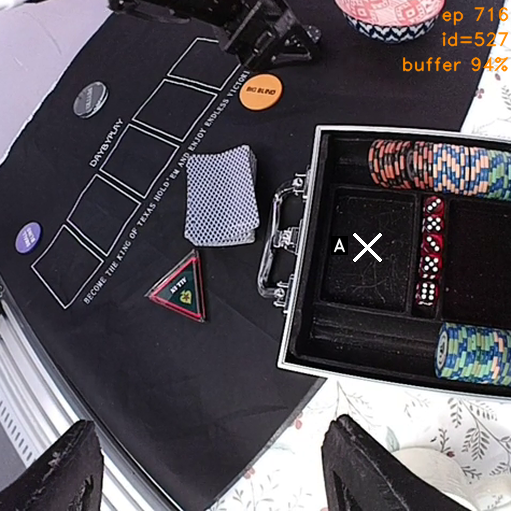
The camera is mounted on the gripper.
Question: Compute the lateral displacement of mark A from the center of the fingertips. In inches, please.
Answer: 5.1 right

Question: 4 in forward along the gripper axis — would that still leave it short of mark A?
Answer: Yes.

